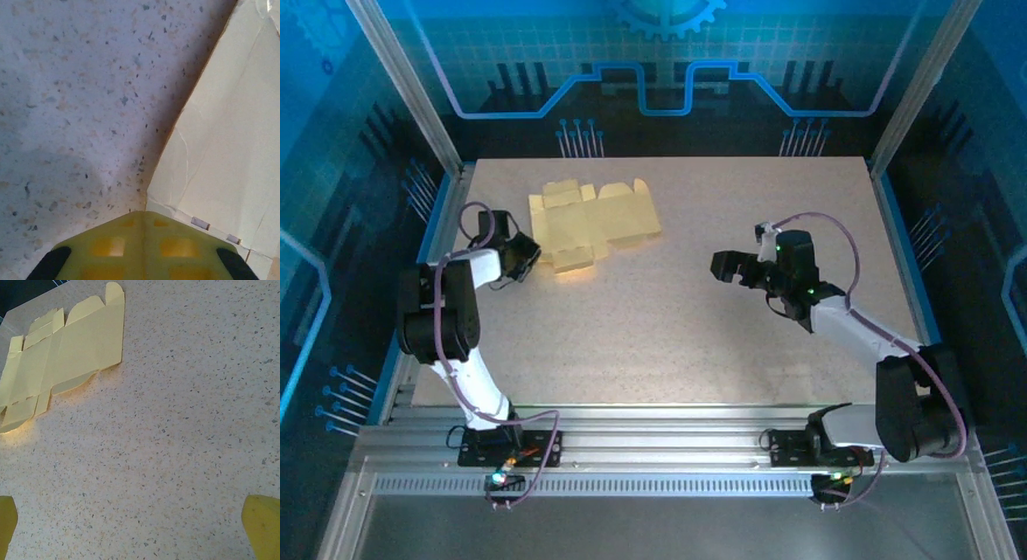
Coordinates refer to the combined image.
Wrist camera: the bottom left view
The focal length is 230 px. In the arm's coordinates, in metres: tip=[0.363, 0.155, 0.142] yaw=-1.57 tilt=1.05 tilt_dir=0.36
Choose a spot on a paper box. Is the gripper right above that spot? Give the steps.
Paper box: pixel (72, 353)
Going straight down, the gripper lands at: (210, 524)
Error right in the image ≈ -0.190 m
Error up in the image ≈ 0.288 m
Image right, in the arm's axes = (cos(yaw), sin(yaw)) = (cos(-1.57), sin(-1.57)) = (0.001, -1.000)
Image up, in the arm's axes = (-sin(yaw), cos(yaw)) = (1.000, 0.001)
Move = error right · image right + error up · image up = -0.190 · (0.001, -1.000) + 0.288 · (1.000, 0.001) = (0.288, 0.190) m
Target = tip + move = (0.363, 0.155) + (0.288, 0.190) = (0.651, 0.345) m
Distance to move = √(0.288² + 0.190²) = 0.345 m
Lined up (within 0.02 m)? 0.345 ≥ 0.02, so no
